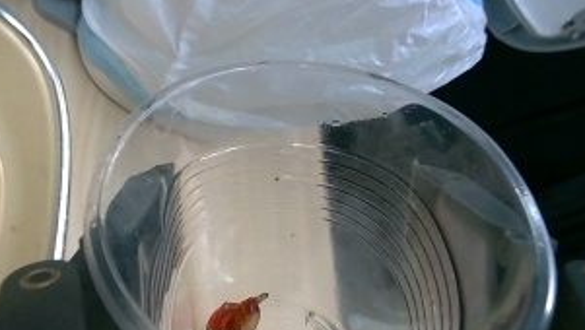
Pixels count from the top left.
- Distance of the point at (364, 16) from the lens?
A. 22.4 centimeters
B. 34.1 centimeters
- A
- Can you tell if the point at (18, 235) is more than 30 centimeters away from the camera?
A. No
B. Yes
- A
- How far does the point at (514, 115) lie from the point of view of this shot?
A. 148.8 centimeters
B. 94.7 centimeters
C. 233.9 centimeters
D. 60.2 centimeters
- A
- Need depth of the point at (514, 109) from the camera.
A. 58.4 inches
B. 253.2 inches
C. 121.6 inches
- A
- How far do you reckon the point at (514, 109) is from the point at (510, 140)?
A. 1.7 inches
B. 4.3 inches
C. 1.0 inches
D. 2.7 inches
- B
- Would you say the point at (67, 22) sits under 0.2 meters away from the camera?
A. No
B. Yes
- A
